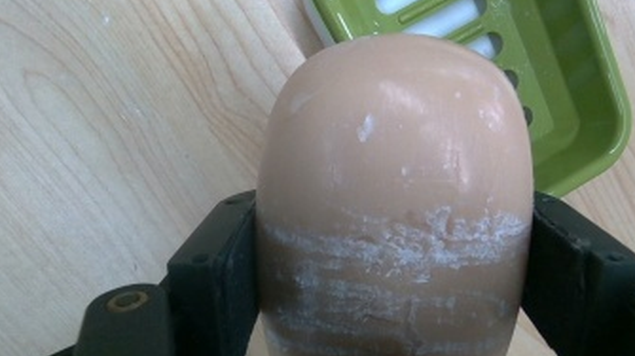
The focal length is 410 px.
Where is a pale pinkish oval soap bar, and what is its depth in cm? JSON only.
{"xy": [395, 194], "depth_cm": 7.3}
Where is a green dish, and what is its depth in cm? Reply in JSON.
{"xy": [539, 21], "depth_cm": 17.4}
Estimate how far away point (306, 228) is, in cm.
7.7
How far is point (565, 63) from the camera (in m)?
0.173
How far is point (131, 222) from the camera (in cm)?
17.2
